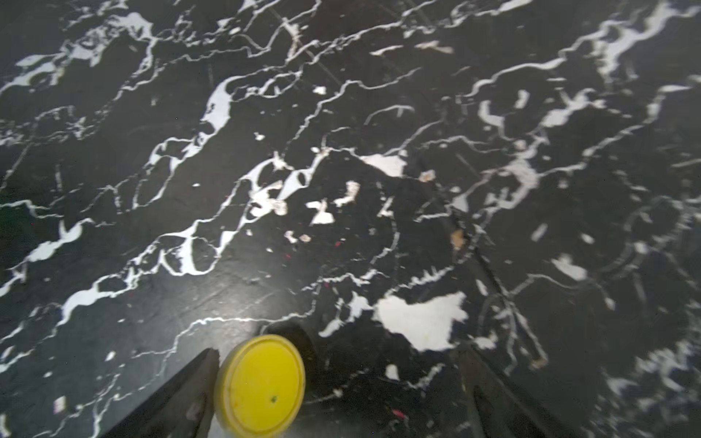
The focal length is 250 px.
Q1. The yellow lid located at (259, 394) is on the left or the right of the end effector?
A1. left

